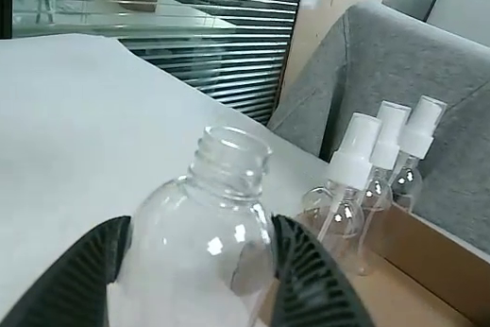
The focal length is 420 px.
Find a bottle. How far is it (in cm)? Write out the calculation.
Pixel: (415, 136)
Opposite edges: (398, 204), (430, 97)
Size in the image = sqrt((430 - 398)^2 + (204 - 97)^2) = 112 px
Actual size ≈ 9.2 cm
Depth = focal length * actual size / size in the image = 420 * 9.2 / 112 = 34.5 cm
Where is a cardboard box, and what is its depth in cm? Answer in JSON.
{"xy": [428, 297], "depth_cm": 37.3}
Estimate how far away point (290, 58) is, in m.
1.185
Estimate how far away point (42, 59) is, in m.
0.602
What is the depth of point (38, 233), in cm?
31.3
